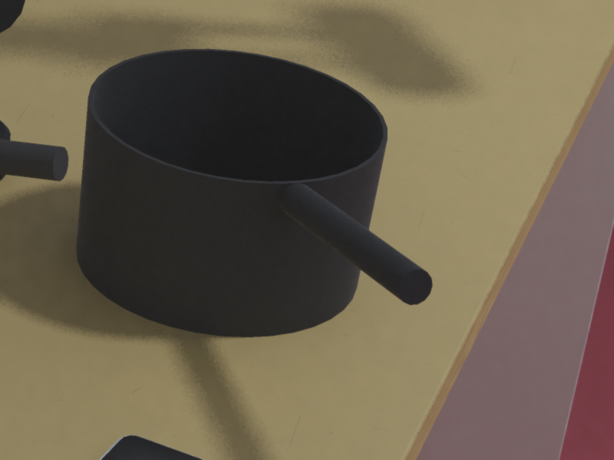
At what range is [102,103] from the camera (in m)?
1.591

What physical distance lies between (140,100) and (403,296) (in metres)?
0.360

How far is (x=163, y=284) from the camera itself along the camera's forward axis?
1517 millimetres

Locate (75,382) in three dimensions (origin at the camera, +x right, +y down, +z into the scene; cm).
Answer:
(-14.3, 9.4, 145.5)

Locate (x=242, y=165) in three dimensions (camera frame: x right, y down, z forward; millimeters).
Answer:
(-46, -46, 1683)

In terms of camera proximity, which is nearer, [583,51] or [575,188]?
[583,51]

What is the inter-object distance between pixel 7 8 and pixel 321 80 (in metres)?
0.222

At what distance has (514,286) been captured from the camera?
8.288 feet

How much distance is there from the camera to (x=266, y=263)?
1.506 meters

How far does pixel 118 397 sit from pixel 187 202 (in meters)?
0.132

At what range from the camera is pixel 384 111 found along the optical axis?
1868 millimetres

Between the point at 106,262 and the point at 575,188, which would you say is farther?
the point at 575,188

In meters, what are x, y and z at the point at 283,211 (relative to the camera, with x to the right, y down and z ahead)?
(-0.015, -0.012, 1.486)

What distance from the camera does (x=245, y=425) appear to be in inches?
56.69

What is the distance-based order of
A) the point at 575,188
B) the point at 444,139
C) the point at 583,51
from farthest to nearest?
the point at 575,188 > the point at 583,51 > the point at 444,139

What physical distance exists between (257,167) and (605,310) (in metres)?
1.820

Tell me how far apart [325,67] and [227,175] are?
0.877 feet

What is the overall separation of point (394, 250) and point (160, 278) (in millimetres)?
207

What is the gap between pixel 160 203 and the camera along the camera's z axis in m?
1.492

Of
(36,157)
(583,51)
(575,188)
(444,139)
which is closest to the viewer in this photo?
(36,157)

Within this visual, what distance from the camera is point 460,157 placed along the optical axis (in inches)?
71.41

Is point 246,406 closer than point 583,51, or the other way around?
point 246,406

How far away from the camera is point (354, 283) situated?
1.584 metres
